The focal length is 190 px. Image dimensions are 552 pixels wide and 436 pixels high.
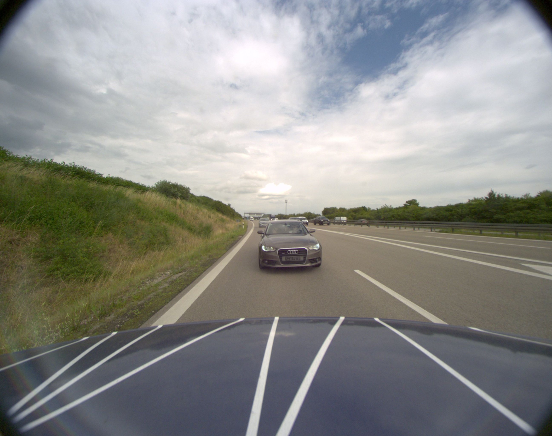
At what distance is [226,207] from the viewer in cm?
6144

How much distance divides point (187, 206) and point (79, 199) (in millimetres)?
20254

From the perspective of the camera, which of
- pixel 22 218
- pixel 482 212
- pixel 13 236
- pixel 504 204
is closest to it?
pixel 13 236

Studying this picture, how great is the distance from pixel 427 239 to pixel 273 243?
12444mm

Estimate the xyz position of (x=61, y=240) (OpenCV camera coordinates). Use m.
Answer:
(-7.06, 0.67, 6.34)

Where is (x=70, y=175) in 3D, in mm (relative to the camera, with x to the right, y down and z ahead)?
(-19706, -4264, 18452)

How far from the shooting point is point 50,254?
18.8 feet

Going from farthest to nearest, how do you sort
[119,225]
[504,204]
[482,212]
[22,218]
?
[482,212] → [504,204] → [119,225] → [22,218]

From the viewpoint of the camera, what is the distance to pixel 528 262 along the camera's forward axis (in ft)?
20.9

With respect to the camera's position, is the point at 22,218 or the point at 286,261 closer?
the point at 286,261

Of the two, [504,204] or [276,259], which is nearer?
[276,259]

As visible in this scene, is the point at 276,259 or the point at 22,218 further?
the point at 22,218

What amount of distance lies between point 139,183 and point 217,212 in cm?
1832

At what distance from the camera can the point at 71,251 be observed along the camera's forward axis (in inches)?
232

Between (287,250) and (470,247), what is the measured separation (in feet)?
33.3

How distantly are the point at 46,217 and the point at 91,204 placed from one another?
3006 millimetres

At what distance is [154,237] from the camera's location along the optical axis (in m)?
10.1

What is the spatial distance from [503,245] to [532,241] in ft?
11.1

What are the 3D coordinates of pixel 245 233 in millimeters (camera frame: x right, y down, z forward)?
(-3252, 1418, 20146)

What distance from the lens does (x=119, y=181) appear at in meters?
24.5

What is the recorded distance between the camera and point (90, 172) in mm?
22240

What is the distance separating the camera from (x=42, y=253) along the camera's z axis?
5829 mm

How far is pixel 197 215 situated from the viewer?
86.1 feet
